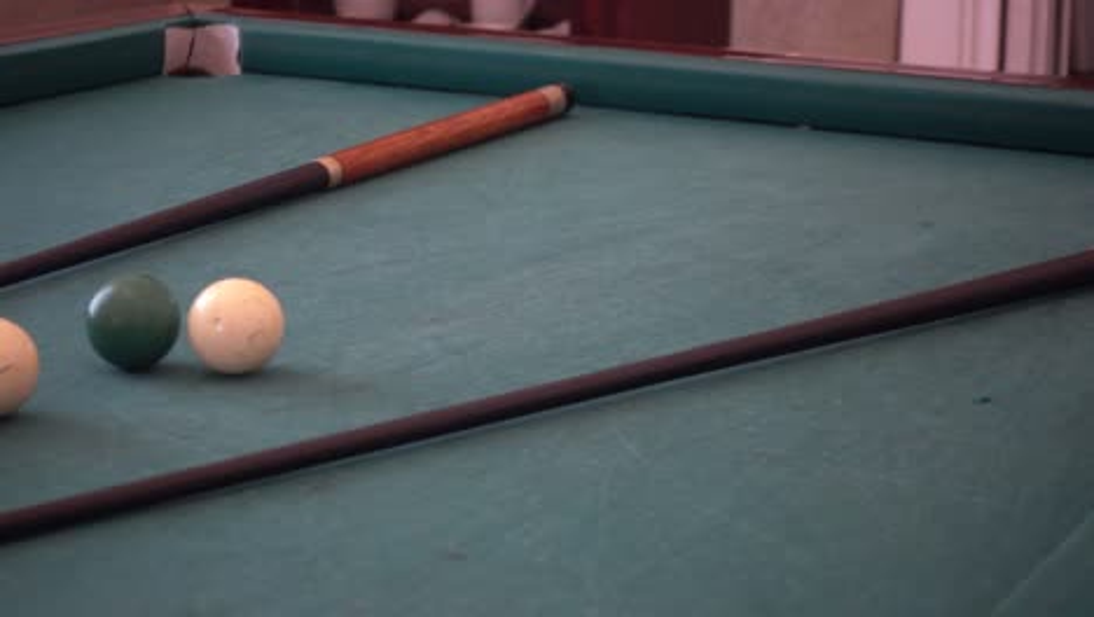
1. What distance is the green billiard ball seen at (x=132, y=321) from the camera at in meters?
The depth is 1.98 meters.
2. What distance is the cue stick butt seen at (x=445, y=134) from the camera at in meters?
The depth is 2.60 meters.
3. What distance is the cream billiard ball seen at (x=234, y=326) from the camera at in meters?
The depth is 1.96 meters.
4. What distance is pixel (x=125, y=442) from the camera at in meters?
The depth is 1.85 meters.
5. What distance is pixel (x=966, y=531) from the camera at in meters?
The depth is 1.67 meters.
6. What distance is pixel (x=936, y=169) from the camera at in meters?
The depth is 2.50 meters.
